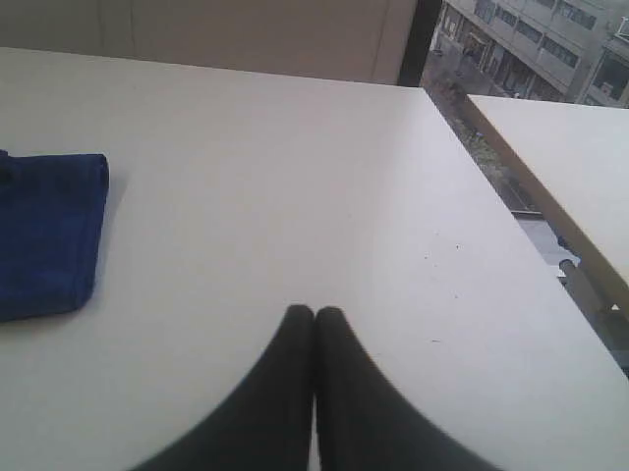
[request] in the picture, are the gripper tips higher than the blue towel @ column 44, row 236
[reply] No.
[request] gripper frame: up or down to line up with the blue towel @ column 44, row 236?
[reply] You'd move down.
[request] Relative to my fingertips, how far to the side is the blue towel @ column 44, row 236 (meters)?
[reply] About 0.183 meters to the left, I think.
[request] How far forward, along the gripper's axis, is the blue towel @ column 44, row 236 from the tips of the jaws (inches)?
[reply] 8.4 inches or so.
